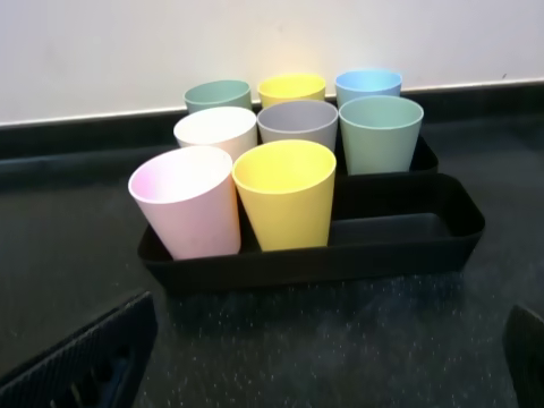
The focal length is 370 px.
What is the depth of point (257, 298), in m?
0.283
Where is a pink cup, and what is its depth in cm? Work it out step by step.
Pixel: (180, 186)
Edge pixels: (177, 150), (189, 257)
Size in the image = sqrt((189 - 177)^2 + (257 - 150)^2) = 108 px
Physical size: about 8.7 cm
Depth = focal length * physical size / size in the image = 370 * 8.7 / 108 = 29.8 cm
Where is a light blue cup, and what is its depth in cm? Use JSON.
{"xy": [372, 81], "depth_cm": 43.9}
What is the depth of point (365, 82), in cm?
43.9
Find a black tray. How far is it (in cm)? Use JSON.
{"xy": [407, 220], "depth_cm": 33.7}
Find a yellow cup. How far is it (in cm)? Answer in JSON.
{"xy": [285, 170], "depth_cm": 30.2}
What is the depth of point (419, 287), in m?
0.280
